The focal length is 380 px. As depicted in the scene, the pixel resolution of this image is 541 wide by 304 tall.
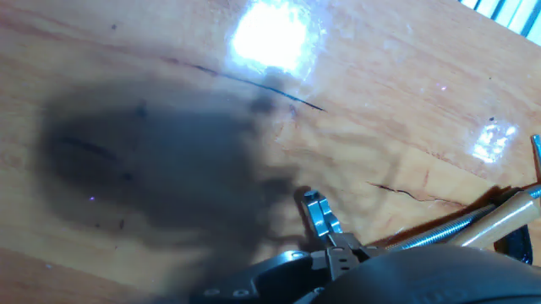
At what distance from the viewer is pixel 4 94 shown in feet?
1.162

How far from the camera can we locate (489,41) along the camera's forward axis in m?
0.405

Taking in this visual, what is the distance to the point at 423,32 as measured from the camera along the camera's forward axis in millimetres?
392

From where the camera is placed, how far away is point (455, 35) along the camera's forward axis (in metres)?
0.398

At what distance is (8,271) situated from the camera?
39.4cm

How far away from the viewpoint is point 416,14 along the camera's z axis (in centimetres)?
38.7
